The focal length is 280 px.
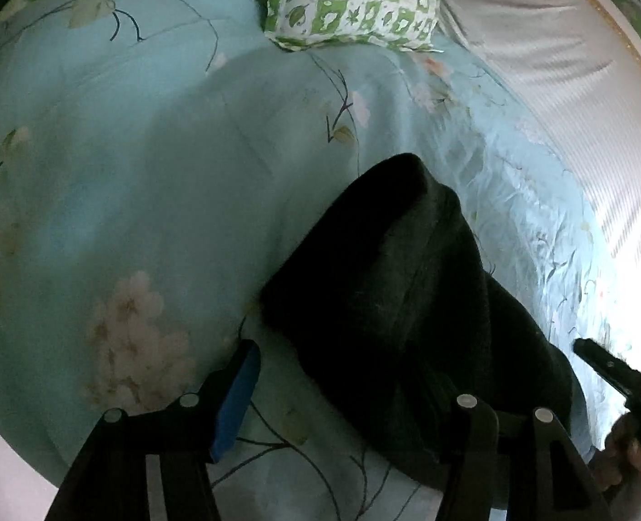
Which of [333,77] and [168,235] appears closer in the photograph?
[168,235]

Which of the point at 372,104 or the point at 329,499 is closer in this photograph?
the point at 329,499

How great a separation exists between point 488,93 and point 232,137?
513 millimetres

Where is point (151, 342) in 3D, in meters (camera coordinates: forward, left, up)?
(0.098, 0.071, -0.033)

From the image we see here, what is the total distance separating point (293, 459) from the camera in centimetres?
10.6

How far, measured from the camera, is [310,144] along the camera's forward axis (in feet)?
0.54

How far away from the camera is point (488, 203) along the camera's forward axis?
26.4 centimetres

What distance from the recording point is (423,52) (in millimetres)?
369

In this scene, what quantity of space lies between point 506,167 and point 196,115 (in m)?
0.39

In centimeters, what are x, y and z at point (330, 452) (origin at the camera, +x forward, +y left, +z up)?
(11.5, -0.4, -9.4)

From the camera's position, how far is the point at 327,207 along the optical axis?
0.16 m

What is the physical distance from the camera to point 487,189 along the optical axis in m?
0.27

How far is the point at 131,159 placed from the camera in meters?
0.12

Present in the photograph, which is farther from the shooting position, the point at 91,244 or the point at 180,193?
the point at 180,193

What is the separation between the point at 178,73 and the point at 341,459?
0.25 meters

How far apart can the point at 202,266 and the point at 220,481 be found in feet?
0.32

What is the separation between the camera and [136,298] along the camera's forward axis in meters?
0.10

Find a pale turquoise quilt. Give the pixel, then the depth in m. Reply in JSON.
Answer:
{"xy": [129, 186], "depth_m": 0.113}
